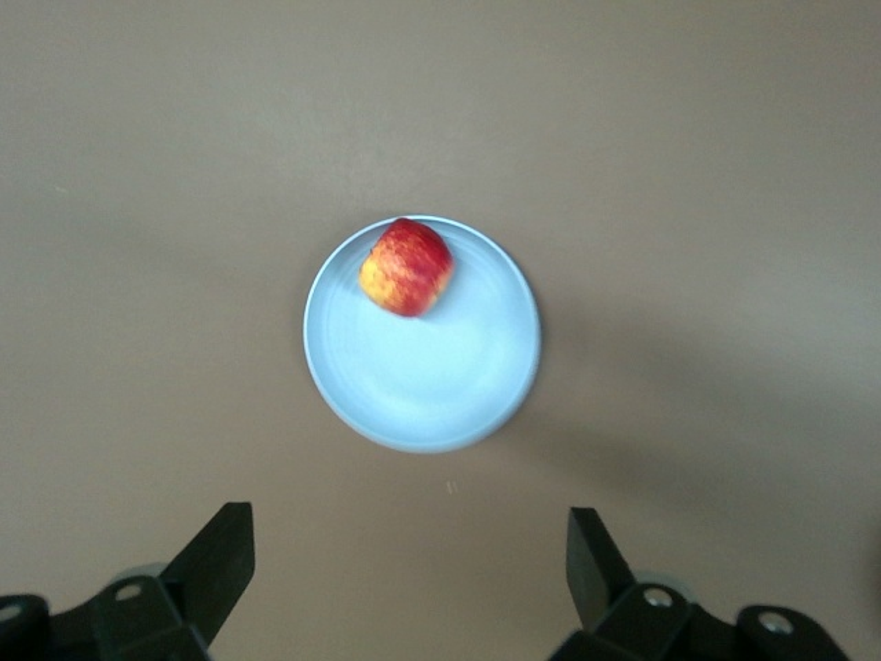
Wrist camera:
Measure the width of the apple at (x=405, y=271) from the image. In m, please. Approximately 0.062 m.
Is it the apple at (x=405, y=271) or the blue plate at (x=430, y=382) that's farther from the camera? The blue plate.
